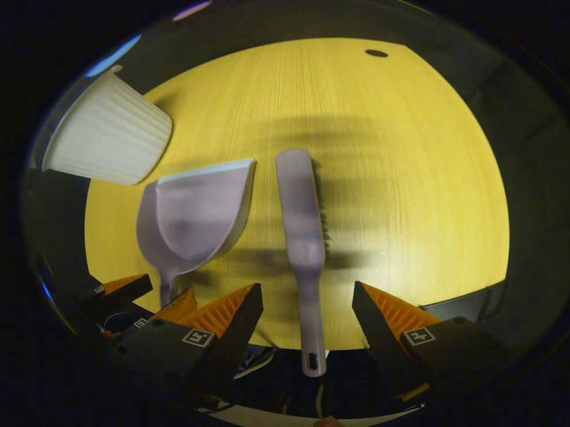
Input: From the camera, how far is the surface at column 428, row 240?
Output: about 17.8 cm
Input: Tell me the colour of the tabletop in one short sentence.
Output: The tabletop is yellow.
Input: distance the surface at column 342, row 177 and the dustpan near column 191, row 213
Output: about 21.2 cm
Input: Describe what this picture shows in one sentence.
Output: A wide-angle view shows a brush, a dustpan and a pale ribbed bin on a wooden-looking table, with black and orange gripper fingers at the bottom edge.
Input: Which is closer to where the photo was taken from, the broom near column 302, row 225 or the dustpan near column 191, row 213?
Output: the broom
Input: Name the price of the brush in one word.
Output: Unknown
